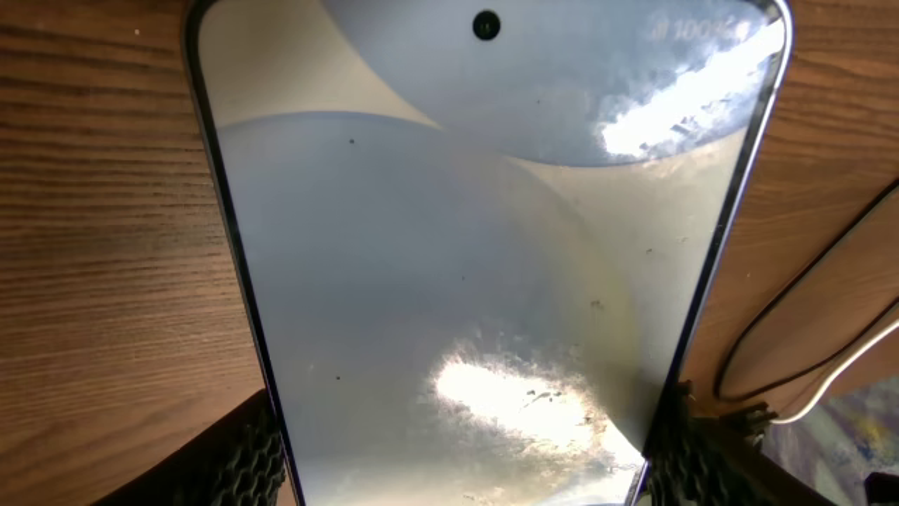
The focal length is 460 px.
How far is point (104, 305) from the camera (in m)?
0.156
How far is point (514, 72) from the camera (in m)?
0.058
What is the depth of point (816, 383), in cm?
55.1
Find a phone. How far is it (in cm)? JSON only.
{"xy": [482, 153], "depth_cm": 6.3}
